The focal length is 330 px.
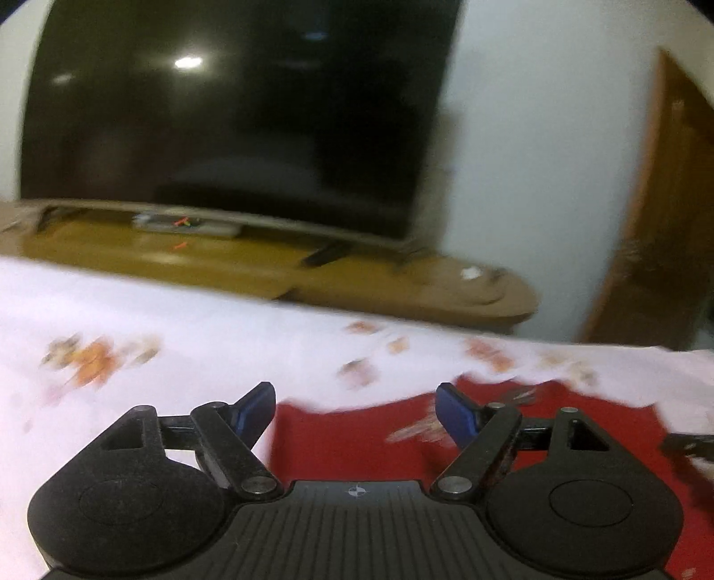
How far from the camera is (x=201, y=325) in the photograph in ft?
0.939

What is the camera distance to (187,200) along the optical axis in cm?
69.8

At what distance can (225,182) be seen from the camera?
2.269 feet

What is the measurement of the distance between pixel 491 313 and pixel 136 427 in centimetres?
73.2

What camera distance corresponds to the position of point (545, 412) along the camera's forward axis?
0.275m

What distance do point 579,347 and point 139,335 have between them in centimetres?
56.4

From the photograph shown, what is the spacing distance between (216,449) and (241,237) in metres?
0.784

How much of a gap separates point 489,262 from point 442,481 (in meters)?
1.163

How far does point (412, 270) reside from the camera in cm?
84.3

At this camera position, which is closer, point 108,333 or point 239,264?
point 108,333

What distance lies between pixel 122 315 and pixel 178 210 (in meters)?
0.549

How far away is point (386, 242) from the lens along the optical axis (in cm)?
79.8

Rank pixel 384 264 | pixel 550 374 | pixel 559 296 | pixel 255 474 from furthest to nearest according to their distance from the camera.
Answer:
pixel 559 296, pixel 384 264, pixel 550 374, pixel 255 474

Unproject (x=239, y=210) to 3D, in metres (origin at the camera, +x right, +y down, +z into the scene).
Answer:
(-0.284, -0.226, 0.728)

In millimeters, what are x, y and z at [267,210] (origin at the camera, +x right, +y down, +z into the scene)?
(-217, -224, 735)

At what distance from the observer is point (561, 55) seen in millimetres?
767

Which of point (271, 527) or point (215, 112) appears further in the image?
point (215, 112)

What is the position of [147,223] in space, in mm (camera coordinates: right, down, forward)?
(-538, -211, 703)

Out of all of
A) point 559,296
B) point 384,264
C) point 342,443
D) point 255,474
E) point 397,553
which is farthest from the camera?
point 559,296

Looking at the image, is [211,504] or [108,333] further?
[108,333]

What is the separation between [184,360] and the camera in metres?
0.239

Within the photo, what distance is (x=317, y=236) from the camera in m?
0.795

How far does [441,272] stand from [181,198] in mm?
689
